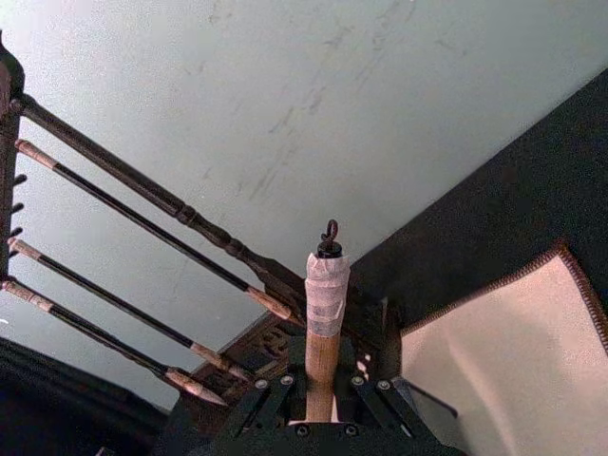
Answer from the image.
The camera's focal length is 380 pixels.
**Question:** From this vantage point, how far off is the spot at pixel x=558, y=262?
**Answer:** 0.225 m

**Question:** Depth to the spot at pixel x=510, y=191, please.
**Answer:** 0.303 m

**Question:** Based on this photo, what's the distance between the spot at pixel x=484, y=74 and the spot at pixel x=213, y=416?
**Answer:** 0.456 m

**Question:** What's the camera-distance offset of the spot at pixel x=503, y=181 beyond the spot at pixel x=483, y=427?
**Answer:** 0.107 m

